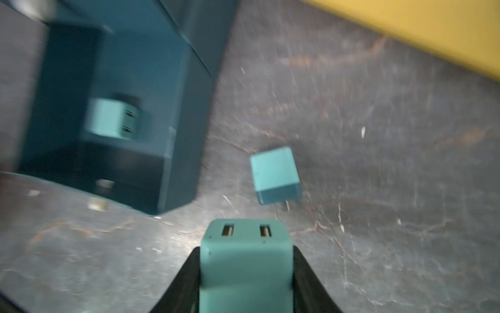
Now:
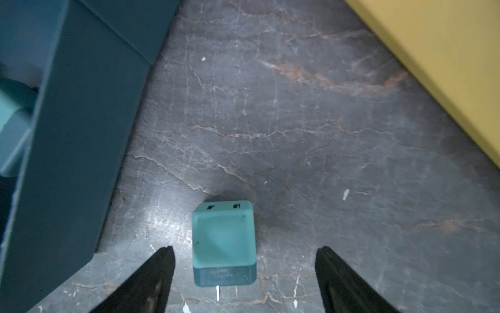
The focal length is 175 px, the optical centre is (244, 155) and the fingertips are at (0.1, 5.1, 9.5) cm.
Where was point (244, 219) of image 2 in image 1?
[286, 152]
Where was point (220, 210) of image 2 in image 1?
[269, 152]
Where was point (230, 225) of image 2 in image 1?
[277, 159]
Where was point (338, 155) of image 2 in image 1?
[349, 105]
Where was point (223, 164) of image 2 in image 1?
[265, 131]
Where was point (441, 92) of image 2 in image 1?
[419, 38]
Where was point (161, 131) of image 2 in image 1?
[222, 118]
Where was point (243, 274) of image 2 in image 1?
[292, 191]
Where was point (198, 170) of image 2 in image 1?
[249, 139]
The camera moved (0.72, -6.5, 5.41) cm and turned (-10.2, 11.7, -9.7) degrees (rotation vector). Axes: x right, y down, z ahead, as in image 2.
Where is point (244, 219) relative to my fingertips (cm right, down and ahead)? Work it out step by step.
Match in image 1: (286, 152)
Lens distortion: small
Without the rotation = (286, 152) rotated by (10.2, -11.7, 9.7) degrees = (252, 125)
Disparity in y = 125 - 219 = -94 px
Pixels from centre = 125 - 155 = -30 px
Depth = (focal length × move down - pixels from centre × move ahead) / disparity = (175 × (-6.5) - (-30) × 5.41) / (-94) = (-1137.5 - (-162.3)) / (-94) = -975.2 / (-94) = 10.4 cm
Right of the camera ≈ 0.0 cm
Down from the camera ≈ 3.5 cm
Offset = (right, down, depth) - fingertips = (0.0, 3.5, 10.4) - (0.1, 5.1, 9.5) = (-0.1, -1.6, 0.9) cm
Between the fingers? maybe
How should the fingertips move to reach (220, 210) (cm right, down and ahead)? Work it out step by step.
Match in image 1: (269, 152)
Lens distortion: small
Without the rotation = (269, 152) rotated by (10.2, -11.7, 9.7) degrees = (236, 122)
Disparity in y = 122 - 210 = -88 px
Pixels from centre = 122 - 155 = -33 px
Depth = (focal length × move down - pixels from centre × move ahead) / disparity = (175 × (-6.5) - (-33) × 5.41) / (-88) = (-1137.5 - (-178.53)) / (-88) = -958.97 / (-88) = 10.9 cm
Right of the camera ≈ -1.5 cm
Down from the camera ≈ 3.2 cm
Offset = (right, down, depth) - fingertips = (-1.5, 3.2, 10.9) - (0.1, 5.1, 9.5) = (-1.6, -1.9, 1.4) cm
Between the fingers? no
